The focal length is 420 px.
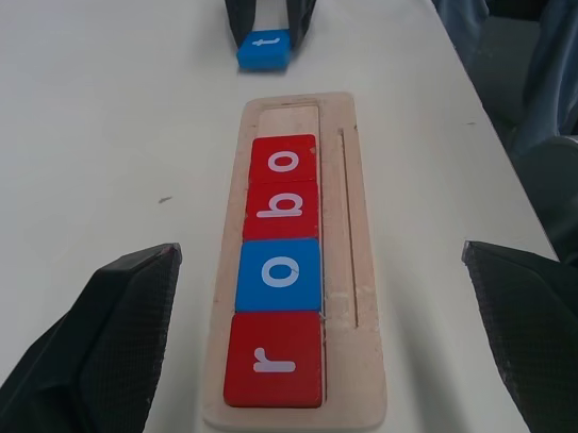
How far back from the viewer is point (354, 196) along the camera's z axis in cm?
17.0

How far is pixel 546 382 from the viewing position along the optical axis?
0.072m

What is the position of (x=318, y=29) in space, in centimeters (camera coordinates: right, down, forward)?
(2.0, -12.9, 28.7)

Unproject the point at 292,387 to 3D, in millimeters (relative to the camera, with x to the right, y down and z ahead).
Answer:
(1, 49, 119)

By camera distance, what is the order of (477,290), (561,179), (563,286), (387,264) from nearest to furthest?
1. (563,286)
2. (477,290)
3. (387,264)
4. (561,179)

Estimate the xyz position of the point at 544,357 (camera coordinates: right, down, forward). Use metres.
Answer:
(0.045, 0.025, 0.073)

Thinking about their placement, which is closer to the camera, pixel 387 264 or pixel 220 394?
pixel 220 394

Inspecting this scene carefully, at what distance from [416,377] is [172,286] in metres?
0.086

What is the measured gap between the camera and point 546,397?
7.3 centimetres

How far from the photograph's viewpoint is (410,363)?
13.8 centimetres

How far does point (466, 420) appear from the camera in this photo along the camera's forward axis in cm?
12.6

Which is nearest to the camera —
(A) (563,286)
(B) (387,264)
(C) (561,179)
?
(A) (563,286)

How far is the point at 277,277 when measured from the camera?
0.140 m

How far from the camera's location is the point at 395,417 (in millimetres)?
129

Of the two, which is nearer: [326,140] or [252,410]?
[252,410]

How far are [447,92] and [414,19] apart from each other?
0.085 m

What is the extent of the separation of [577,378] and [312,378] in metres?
0.070

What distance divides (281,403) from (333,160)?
0.104m

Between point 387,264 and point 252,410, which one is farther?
point 387,264

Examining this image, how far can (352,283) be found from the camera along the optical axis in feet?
0.477

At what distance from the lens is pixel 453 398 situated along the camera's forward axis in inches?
5.11
